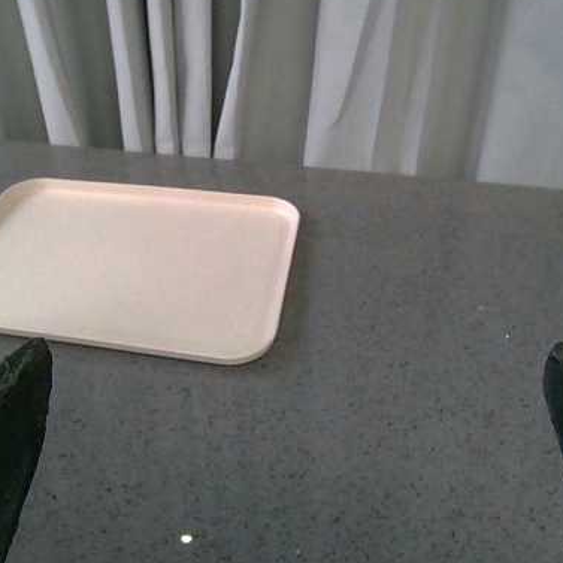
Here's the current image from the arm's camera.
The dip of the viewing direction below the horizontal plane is 37 degrees.
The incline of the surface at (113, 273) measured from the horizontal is 0 degrees.
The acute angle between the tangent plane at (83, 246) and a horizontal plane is 0 degrees.
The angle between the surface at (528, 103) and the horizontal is 84 degrees.
